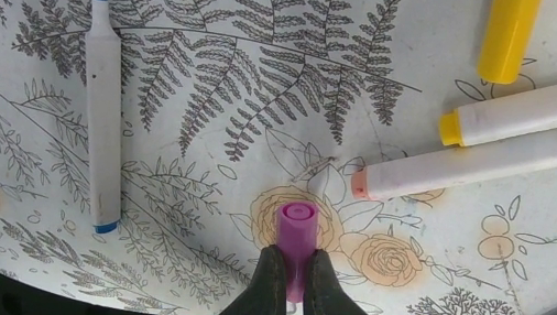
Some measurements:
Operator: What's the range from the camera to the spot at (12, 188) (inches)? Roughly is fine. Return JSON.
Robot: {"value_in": 10}
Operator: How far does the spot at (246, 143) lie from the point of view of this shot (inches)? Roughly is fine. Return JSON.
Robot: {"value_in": 7}
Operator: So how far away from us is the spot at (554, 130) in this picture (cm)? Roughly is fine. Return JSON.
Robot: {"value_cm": 14}
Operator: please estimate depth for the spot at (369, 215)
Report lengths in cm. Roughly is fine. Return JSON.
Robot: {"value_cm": 19}
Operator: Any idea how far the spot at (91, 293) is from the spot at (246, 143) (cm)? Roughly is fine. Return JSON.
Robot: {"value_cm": 15}
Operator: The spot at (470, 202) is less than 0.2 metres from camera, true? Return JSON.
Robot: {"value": true}
